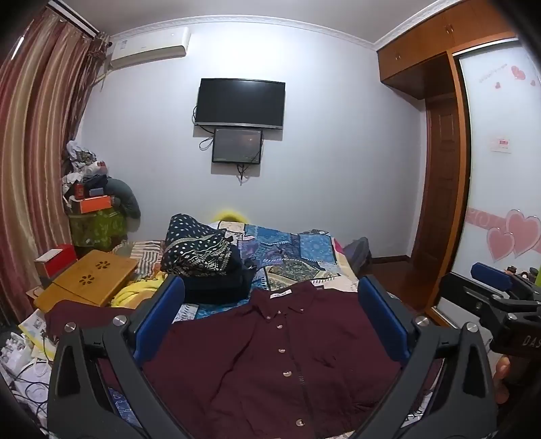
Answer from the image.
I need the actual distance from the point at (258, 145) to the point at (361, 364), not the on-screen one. 5.3 feet
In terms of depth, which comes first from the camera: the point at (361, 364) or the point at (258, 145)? the point at (361, 364)
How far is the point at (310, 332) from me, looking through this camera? 1.3 feet
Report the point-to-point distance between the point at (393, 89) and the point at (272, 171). 5.7 feet
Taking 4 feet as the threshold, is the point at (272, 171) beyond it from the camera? yes
